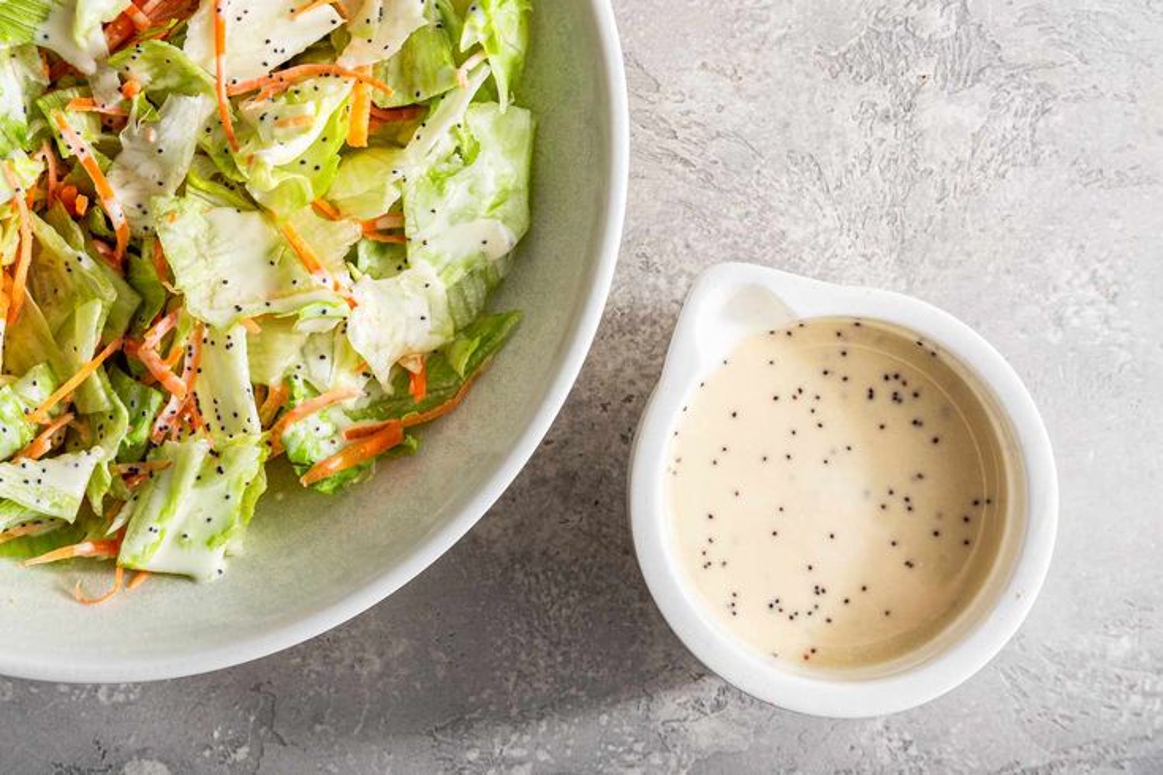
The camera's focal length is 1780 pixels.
How far from the camera would you say the chopped lettuce near <233, 263> is (centimetres)? A rough figure will do.
Answer: 37 cm
Depth estimate for the creamy dressing near <836, 492>, please. In centimetres, please. A rough figure will do.
Answer: 39 cm
is the white glossy ceramic near <1022, 540> further away than 30 cm from cam
Answer: yes
In this picture, how far from the camera is the surface at <322, 597> (centimetres)? A rough figure will do.
Answer: 36 cm
How far are the surface at <322, 597> and the surface at <795, 98> from each other (centimetres)? A rough figure will do.
Answer: 16 cm
